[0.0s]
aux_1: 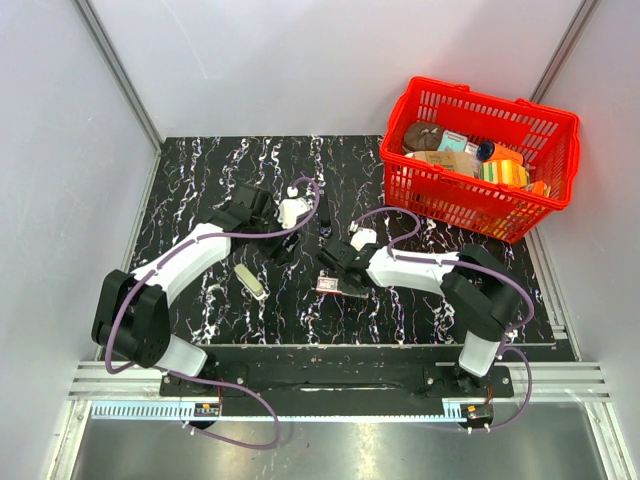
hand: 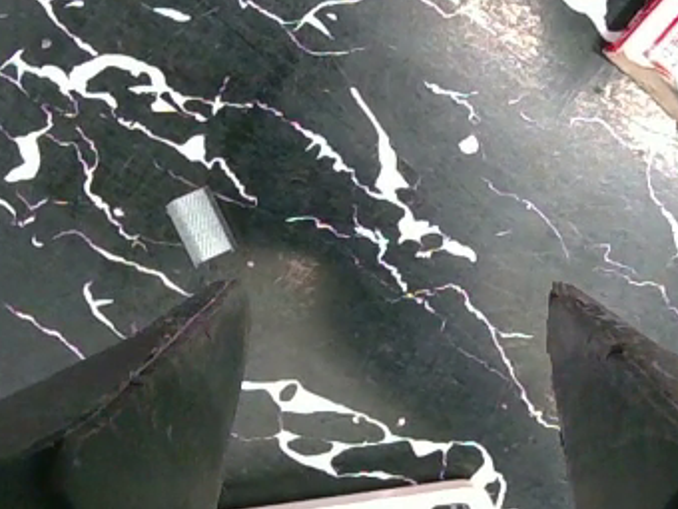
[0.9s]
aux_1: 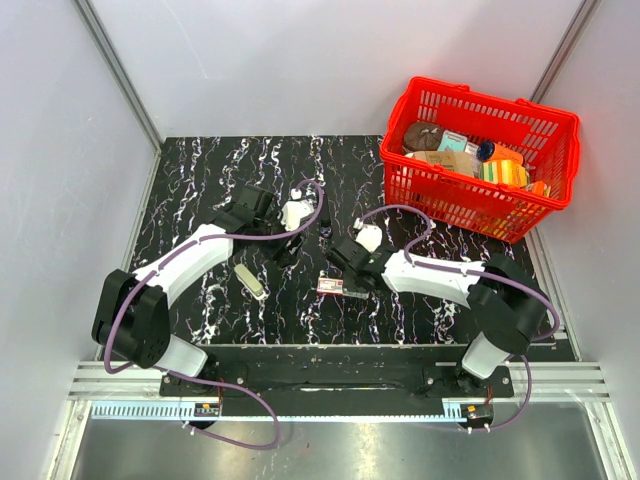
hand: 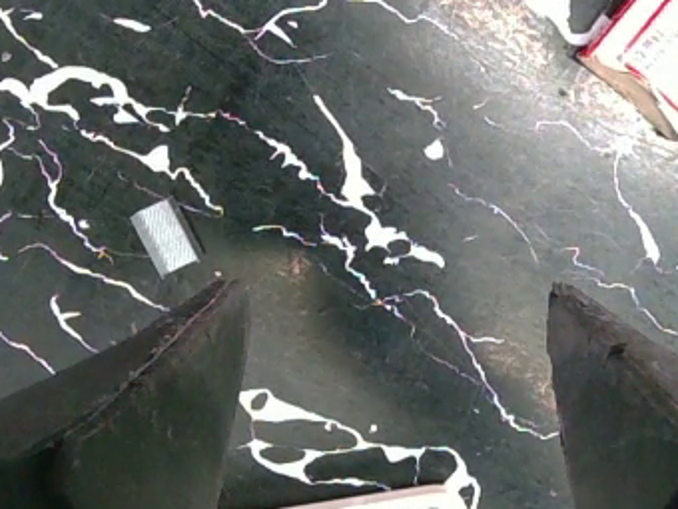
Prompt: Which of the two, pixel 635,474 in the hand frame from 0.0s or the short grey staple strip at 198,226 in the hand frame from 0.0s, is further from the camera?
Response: Between the short grey staple strip at 198,226 in the hand frame from 0.0s and pixel 635,474 in the hand frame from 0.0s, the one that lies farther from the camera is the short grey staple strip at 198,226 in the hand frame from 0.0s.

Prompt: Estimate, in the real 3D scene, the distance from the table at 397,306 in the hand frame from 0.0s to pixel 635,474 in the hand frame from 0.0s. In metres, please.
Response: The estimated distance from pixel 635,474 in the hand frame from 0.0s to the table at 397,306 in the hand frame from 0.0s is 0.153 metres.

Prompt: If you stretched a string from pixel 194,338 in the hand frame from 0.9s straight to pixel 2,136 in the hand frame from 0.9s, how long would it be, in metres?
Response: Pixel 2,136 in the hand frame from 0.9s lies at a distance from pixel 194,338 in the hand frame from 0.9s of about 0.150 metres.

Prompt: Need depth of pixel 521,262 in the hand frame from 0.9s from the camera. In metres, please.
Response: Relative to the camera, pixel 521,262 in the hand frame from 0.9s sits at a depth of 0.241 metres.

